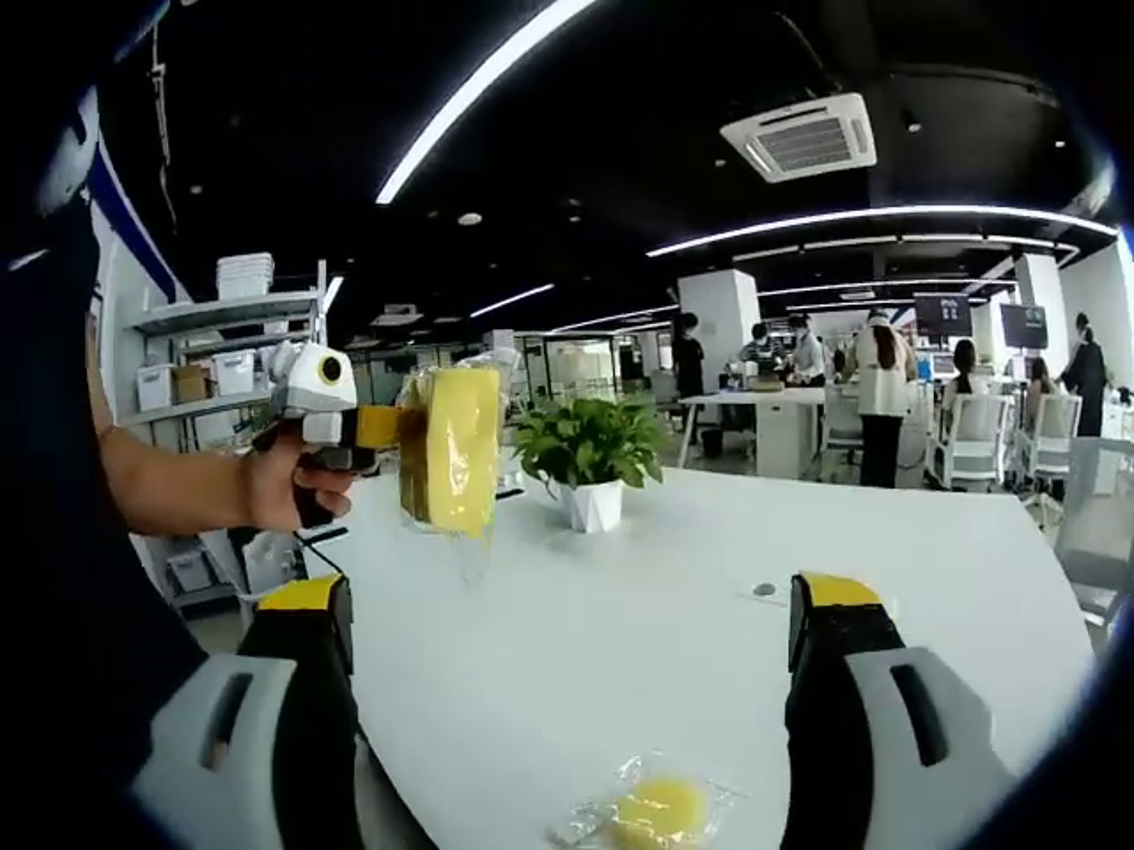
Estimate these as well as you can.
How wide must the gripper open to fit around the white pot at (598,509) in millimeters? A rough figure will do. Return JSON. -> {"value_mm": 131}
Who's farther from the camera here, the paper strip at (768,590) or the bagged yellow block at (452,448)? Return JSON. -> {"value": "paper strip"}
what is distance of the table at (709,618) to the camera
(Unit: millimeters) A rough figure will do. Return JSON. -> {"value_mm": 497}
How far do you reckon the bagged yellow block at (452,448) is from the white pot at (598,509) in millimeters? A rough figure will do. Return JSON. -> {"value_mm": 706}
